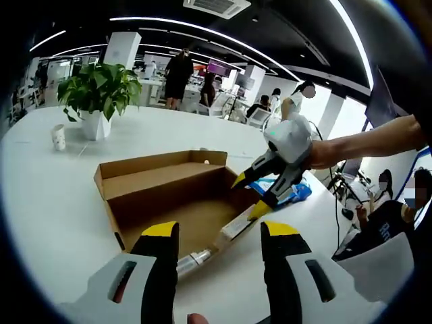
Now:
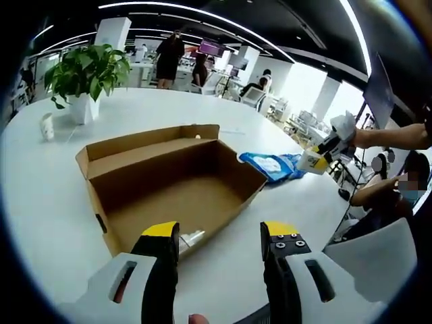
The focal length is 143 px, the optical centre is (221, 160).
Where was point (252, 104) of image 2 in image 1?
[258, 125]
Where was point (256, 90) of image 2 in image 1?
[262, 111]
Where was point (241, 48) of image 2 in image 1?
[248, 67]
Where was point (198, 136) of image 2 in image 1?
[206, 162]
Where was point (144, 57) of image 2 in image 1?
[153, 74]
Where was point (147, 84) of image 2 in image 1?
[156, 102]
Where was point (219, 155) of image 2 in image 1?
[227, 181]
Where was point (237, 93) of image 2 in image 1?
[243, 114]
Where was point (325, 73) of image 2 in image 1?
[329, 90]
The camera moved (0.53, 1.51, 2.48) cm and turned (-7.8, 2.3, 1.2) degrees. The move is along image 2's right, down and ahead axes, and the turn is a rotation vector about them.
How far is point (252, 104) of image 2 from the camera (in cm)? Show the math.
Match in image 1: (258, 125)
Lens distortion: small
With the camera's turn undone = (258, 125) rotated by (7.8, -2.3, -1.2) degrees = (252, 103)
Shift in y = 103 - 104 = -1 px, too small to triangulate
Estimated depth ≈ 287.9 cm
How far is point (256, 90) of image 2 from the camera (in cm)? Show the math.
Match in image 1: (262, 111)
Lens distortion: too large to triangulate
Estimated depth ≈ 260.2 cm
